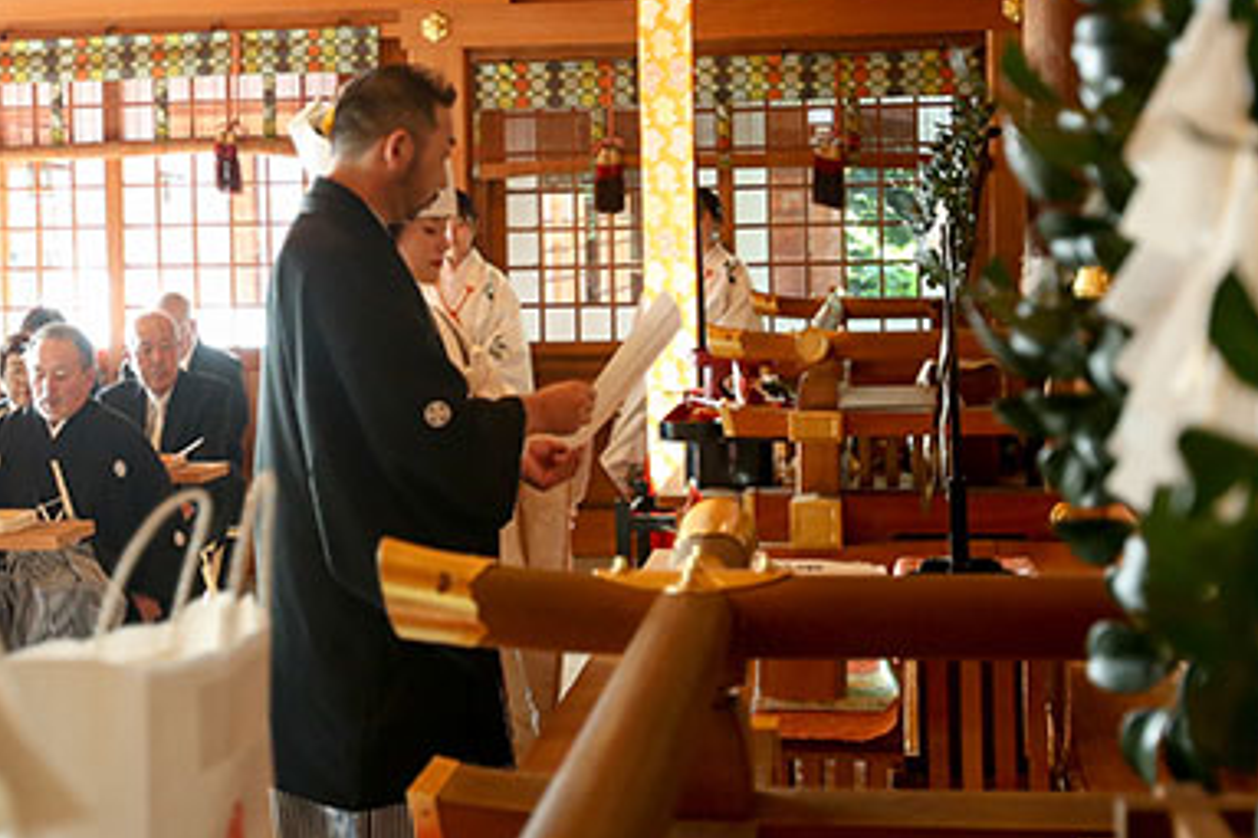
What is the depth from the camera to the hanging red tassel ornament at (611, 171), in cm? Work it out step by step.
Edges: (608, 137), (610, 215)
Actual size across the view ≈ 39.3 cm
Apparent size = sqrt((610 - 608)^2 + (215 - 137)^2) = 78 px
Focal length ≈ 1850 px
Depth = focal length * actual size / apparent size = 1850 * 39.3 / 78 = 932.1 cm
